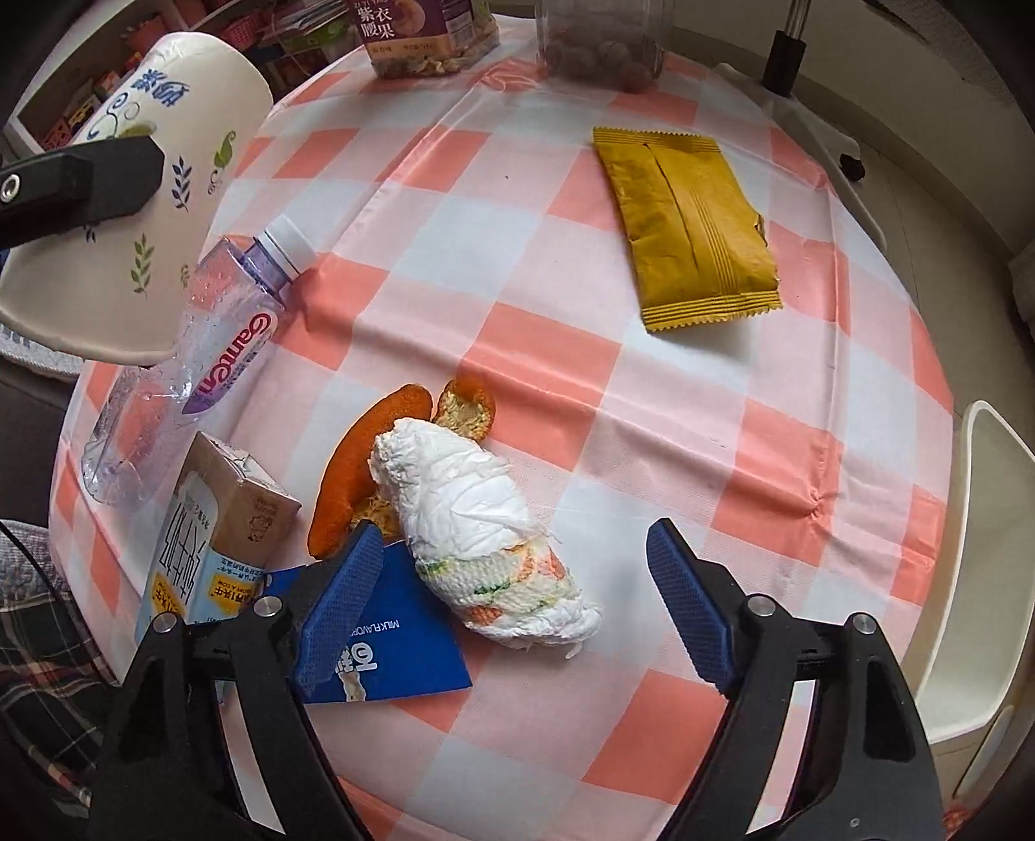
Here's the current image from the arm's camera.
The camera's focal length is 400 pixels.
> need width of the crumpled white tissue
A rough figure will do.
0.04m
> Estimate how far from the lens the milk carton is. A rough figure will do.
0.10m
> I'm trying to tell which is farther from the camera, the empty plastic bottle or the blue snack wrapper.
the empty plastic bottle
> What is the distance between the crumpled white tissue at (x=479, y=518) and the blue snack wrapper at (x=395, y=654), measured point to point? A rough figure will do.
0.06m
